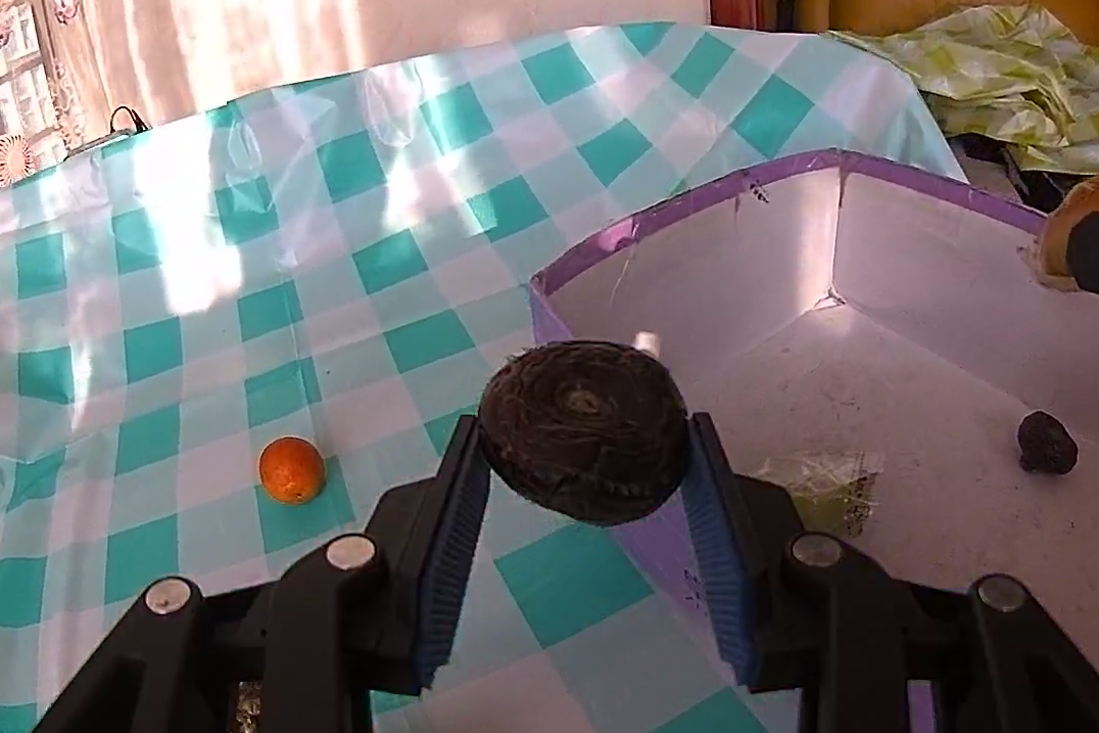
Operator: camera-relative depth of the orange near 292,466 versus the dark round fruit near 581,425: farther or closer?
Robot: farther
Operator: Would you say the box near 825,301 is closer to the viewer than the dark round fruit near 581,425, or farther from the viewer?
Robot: farther
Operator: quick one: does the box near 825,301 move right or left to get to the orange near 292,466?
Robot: left
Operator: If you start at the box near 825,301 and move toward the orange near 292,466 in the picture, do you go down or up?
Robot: down
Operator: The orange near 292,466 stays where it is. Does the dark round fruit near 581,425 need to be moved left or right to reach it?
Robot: left
